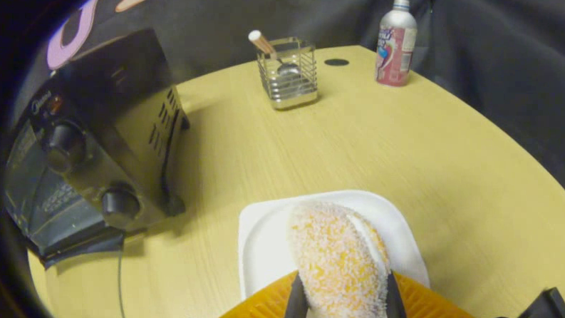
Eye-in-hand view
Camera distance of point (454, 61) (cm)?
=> 53
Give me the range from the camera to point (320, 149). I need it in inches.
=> 11
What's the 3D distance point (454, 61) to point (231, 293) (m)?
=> 0.84
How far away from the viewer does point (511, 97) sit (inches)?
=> 15
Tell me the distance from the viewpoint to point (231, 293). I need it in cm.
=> 16
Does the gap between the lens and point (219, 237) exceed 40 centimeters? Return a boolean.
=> False
